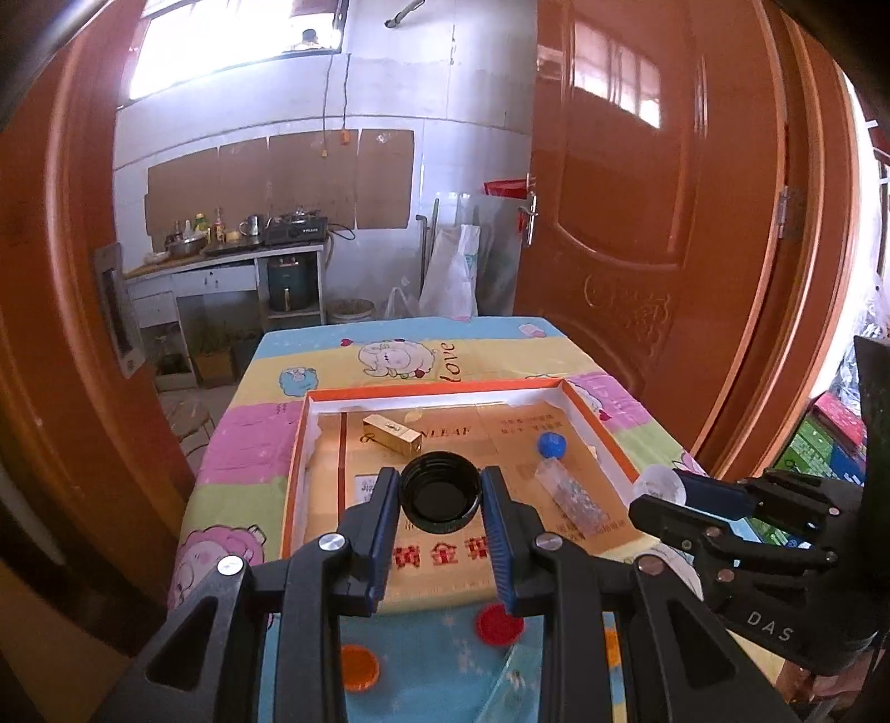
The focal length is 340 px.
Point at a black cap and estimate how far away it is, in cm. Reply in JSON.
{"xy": [440, 494], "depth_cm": 11.9}
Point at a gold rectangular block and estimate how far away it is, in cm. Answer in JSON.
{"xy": [390, 434], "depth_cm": 31.5}
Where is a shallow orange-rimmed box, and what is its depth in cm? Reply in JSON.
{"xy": [294, 462], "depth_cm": 25.9}
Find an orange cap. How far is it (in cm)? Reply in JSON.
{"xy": [357, 668], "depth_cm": 14.9}
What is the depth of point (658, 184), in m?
0.516
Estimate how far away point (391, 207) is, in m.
1.885
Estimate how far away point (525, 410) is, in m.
0.389
